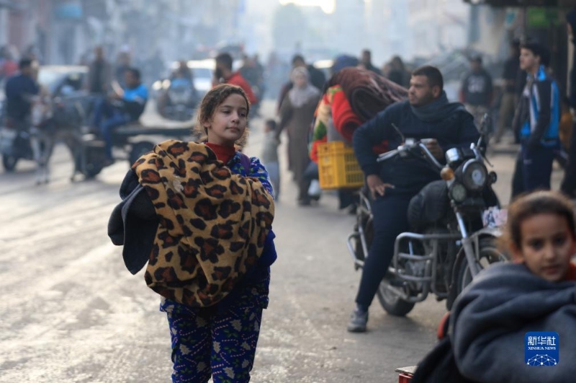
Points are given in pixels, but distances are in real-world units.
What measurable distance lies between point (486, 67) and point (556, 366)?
95.7ft

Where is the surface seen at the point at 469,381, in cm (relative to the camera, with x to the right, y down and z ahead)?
(48, 51, 301)

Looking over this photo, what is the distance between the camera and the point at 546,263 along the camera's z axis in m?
2.97

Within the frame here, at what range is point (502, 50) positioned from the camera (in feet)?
112

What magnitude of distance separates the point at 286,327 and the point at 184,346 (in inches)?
122

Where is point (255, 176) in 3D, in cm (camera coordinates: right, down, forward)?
(-12, -6, 421)

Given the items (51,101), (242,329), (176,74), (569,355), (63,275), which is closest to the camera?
(569,355)

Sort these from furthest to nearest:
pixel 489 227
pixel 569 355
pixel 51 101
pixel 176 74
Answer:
pixel 176 74 > pixel 51 101 > pixel 489 227 > pixel 569 355

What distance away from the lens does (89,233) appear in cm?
1170

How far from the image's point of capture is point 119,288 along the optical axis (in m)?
8.57

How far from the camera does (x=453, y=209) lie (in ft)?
21.5

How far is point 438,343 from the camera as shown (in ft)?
10.0

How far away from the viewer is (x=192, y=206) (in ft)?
12.9

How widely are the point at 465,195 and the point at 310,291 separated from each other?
239 cm

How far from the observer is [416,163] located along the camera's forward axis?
6949mm

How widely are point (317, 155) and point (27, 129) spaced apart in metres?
11.2

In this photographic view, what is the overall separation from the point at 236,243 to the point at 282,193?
12.0 metres

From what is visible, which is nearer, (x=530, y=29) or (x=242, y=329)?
(x=242, y=329)

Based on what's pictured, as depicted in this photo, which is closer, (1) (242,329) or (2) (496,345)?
(2) (496,345)

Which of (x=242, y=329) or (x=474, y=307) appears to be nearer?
(x=474, y=307)

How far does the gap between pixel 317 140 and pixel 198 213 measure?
15.0 ft

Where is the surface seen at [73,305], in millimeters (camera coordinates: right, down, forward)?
(-1499, 796, 7887)

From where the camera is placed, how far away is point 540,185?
10.1 m
